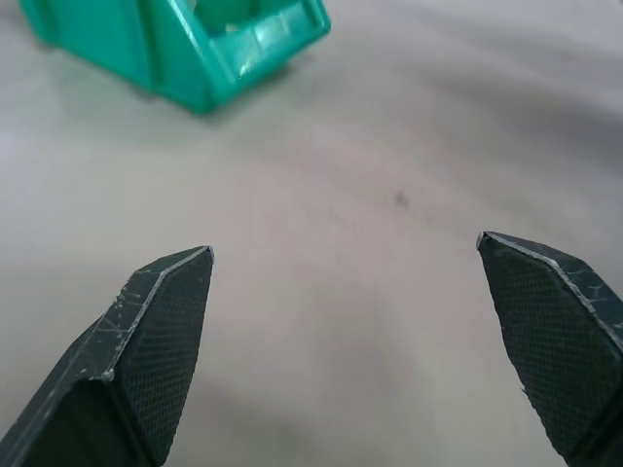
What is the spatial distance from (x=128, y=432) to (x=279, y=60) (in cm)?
22.5

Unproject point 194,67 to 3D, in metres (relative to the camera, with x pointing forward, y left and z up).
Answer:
(0.198, 0.061, 0.087)

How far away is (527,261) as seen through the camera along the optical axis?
0.08 metres

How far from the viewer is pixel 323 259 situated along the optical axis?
0.16 meters

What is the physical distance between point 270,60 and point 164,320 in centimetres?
19.8

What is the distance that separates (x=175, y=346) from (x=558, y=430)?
7.3 centimetres

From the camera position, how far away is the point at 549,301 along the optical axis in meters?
0.07

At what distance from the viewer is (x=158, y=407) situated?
0.220 feet

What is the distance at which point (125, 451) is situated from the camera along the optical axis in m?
0.06

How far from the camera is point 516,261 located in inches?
3.26

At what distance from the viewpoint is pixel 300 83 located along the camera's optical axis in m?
0.27

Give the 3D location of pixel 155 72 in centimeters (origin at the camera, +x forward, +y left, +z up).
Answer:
(21.7, 8.8, 9.2)

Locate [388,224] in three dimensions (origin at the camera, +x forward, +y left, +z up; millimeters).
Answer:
(182, -37, 5)

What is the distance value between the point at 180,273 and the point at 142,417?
0.092ft

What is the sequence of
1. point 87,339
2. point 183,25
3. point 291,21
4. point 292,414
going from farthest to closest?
point 291,21
point 183,25
point 292,414
point 87,339

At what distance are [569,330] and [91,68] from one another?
28.7 centimetres

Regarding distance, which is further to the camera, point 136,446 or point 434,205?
point 434,205

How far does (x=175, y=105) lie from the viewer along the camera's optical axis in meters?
0.23

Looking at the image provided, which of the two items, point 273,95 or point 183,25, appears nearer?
point 183,25

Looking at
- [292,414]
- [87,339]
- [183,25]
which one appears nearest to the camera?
[87,339]

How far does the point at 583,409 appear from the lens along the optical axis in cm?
6.3

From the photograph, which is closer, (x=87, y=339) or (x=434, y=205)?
(x=87, y=339)

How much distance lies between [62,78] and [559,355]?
0.28 meters
